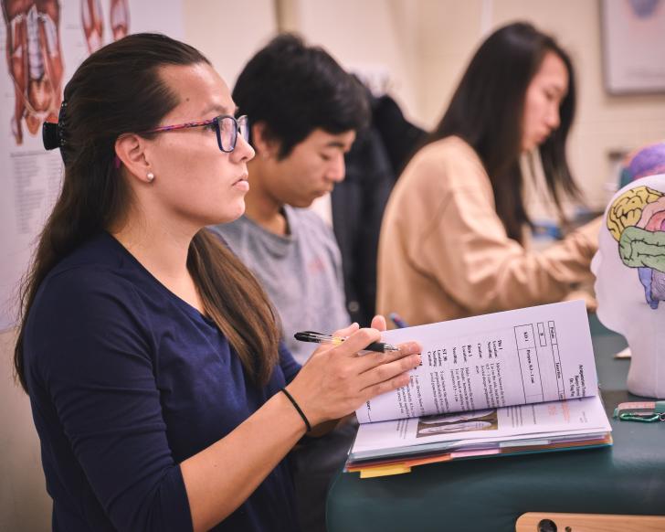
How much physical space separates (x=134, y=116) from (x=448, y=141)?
43.9 inches

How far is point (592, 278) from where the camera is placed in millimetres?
2104

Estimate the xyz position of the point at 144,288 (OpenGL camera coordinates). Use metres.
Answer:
(-0.24, -0.03, -1.06)

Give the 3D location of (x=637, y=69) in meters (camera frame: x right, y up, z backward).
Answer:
(1.44, 0.93, -3.91)

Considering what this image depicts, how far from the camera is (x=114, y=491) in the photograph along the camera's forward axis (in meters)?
0.94

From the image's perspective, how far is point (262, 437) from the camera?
0.99 m

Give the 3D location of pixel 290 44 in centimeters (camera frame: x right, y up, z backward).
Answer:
(-9, 46, -173)

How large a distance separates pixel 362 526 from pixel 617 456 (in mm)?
294

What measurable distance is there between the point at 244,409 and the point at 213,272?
219mm

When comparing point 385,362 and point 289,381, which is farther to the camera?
point 289,381

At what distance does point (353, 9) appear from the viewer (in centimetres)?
341

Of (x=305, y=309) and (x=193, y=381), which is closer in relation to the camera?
(x=193, y=381)

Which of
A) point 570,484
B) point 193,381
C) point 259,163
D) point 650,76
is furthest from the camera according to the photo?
point 650,76

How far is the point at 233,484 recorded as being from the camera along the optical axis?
97 cm

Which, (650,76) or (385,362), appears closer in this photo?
(385,362)

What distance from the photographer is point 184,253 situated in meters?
1.14

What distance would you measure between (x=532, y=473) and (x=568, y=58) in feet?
5.02

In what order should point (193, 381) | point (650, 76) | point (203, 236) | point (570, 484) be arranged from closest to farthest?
point (570, 484), point (193, 381), point (203, 236), point (650, 76)

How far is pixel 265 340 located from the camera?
1226 mm

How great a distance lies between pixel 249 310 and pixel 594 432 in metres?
0.54

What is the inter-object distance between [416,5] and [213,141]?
134 inches

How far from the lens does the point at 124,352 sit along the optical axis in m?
0.97

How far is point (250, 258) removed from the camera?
170 cm
